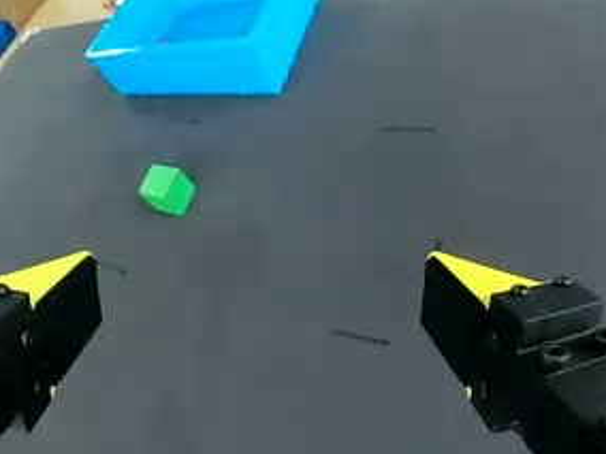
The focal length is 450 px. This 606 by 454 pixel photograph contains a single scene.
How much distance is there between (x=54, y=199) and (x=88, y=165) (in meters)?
0.06

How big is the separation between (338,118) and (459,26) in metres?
0.14

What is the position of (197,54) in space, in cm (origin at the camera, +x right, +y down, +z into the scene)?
(-9.5, -15.2, 37.3)

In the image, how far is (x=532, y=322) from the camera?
8.0 cm

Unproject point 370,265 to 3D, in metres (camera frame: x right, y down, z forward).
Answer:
(0.044, 0.026, 0.298)

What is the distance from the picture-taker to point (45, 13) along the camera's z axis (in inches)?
101.98

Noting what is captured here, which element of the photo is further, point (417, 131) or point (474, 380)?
point (417, 131)

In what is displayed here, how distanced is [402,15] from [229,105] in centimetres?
19.1

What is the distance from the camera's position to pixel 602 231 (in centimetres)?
24.5

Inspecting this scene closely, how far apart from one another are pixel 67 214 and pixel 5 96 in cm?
37.1

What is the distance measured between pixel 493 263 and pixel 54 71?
2.112 feet

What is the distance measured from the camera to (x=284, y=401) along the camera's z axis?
273 mm

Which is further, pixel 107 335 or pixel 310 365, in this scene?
pixel 107 335

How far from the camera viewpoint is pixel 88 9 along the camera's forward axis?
231.4 cm

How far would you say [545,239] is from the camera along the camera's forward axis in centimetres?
25.9

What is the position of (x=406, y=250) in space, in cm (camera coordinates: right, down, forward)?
(6.7, 1.7, 29.3)

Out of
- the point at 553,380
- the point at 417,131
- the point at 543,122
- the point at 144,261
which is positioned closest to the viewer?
the point at 553,380

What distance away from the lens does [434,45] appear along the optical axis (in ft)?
1.20

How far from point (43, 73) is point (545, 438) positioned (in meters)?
0.74

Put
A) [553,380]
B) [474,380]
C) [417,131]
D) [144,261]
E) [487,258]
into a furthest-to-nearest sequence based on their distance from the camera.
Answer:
[144,261]
[417,131]
[487,258]
[474,380]
[553,380]

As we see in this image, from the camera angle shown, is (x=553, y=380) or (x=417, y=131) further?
(x=417, y=131)

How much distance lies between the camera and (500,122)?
30.8 centimetres

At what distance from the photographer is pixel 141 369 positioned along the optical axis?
1.034 ft
